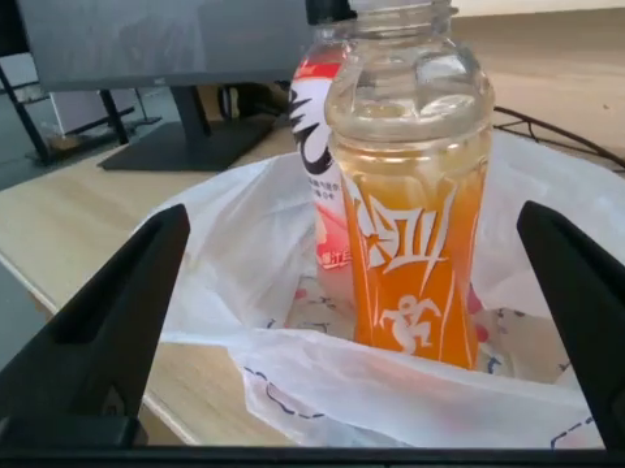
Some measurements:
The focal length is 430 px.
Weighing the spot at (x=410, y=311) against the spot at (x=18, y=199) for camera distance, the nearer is the spot at (x=410, y=311).
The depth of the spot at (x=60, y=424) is 6.2 cm.
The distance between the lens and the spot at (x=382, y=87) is 15.8 cm.
